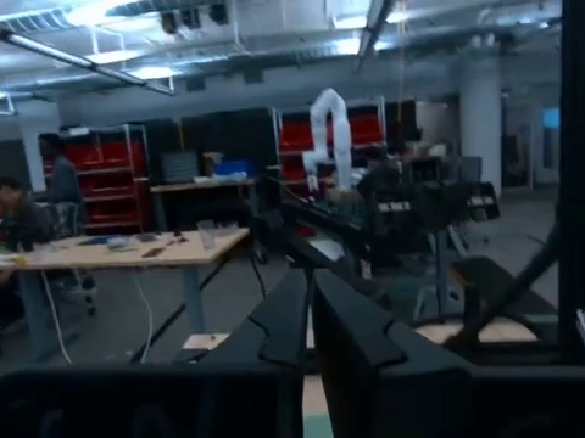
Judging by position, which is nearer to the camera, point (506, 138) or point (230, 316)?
point (230, 316)

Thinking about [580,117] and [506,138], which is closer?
[580,117]

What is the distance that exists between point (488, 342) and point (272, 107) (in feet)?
14.520

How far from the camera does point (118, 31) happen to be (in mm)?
4564

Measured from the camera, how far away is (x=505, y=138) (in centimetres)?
499.5

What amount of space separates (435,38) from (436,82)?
0.507m

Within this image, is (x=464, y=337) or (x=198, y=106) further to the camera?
(x=198, y=106)

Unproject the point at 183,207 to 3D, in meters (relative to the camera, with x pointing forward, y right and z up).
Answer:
(4.777, -1.336, 0.141)

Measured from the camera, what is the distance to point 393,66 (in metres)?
4.988

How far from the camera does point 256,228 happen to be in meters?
0.843

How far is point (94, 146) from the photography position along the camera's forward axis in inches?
192.99

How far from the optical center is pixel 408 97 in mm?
4982

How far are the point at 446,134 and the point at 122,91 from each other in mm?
4189

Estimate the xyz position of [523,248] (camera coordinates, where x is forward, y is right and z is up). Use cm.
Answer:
(391.7, 226.0, -29.3)

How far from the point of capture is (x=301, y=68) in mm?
5059

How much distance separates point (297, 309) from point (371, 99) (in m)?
4.723

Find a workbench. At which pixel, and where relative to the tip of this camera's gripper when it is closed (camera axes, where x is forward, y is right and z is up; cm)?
(70, 254), offset (240.4, -146.1, -21.4)

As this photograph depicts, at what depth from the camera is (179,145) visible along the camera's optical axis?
196.66 inches
